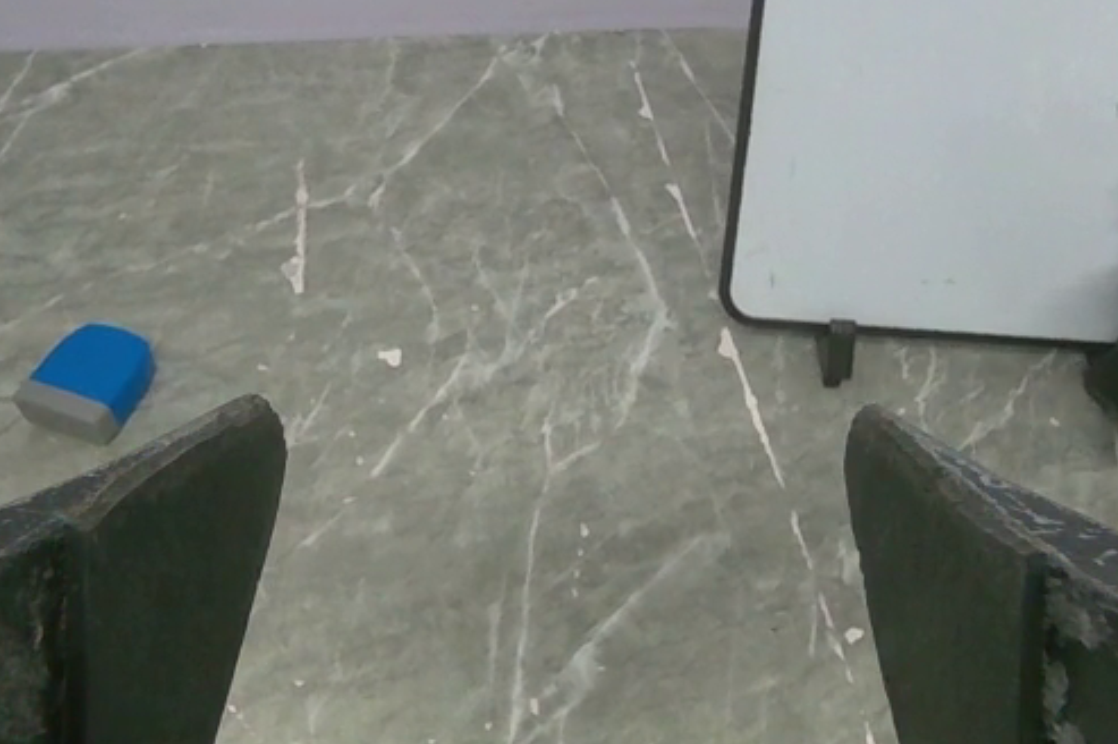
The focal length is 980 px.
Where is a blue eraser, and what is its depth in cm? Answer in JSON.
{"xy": [85, 389], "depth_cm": 44.6}
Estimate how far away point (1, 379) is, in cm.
46.9
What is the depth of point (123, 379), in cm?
45.3
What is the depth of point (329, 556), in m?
0.431
